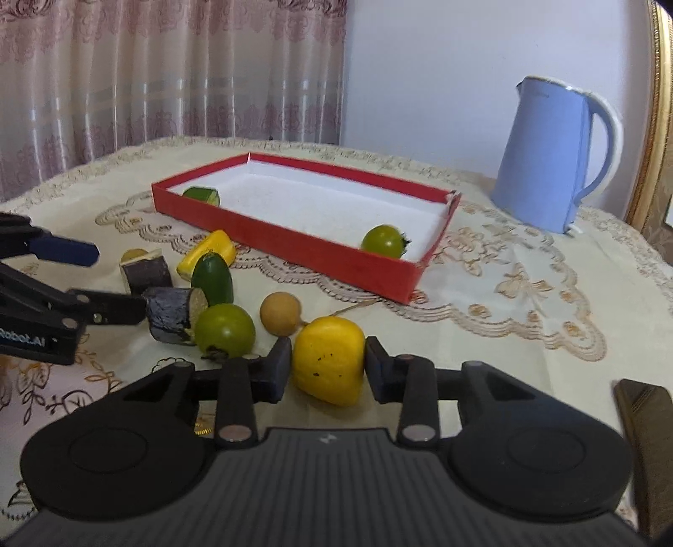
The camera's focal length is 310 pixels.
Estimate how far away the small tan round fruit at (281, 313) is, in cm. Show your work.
Real span ≈ 2.5 cm
Edges: (259, 313), (300, 313)
Span in pixels = 300 − 259 = 41 px
Depth = focal length × real span / span in pixels = 310 × 2.5 / 41 = 18.9 cm
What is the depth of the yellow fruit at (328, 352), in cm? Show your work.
Real span ≈ 3.9 cm
Edges: (326, 401), (330, 316)
Span in pixels = √((330 − 326)² + (401 − 316)²) = 85 px
Depth = focal length × real span / span in pixels = 310 × 3.9 / 85 = 14.2 cm
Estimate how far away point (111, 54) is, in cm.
60.9
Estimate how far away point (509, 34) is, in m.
0.70
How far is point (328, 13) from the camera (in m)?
1.06
